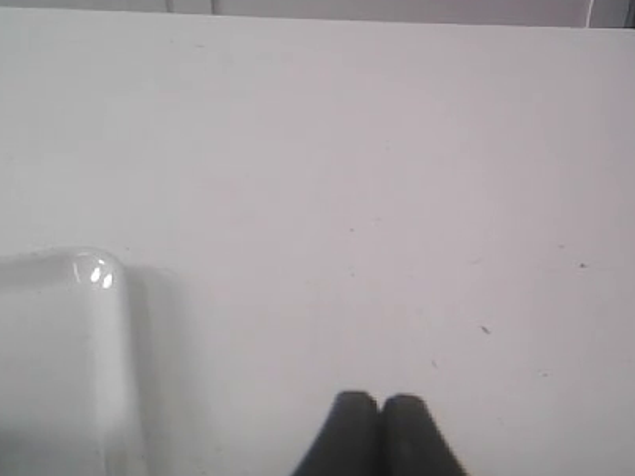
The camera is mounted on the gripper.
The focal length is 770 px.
The spot at (333, 156) nearer to the lens than the spot at (423, 73)? Reply YES or NO.
=> YES
Tell me if the spot at (194, 393) is farther away than the spot at (607, 128). Reply YES or NO.
=> NO
am i right that the spot at (627, 155) is further from camera than the spot at (248, 89)
Reply YES or NO.
=> NO
Checking: how far is the spot at (423, 73) from the spot at (627, 155) in inches?
=> ~7.2 in
At what distance from the camera does the spot at (325, 122) appear in inches?
=> ~21.6 in
Distance from the spot at (194, 393) to the spot at (607, 128) in inches?
=> ~13.9 in
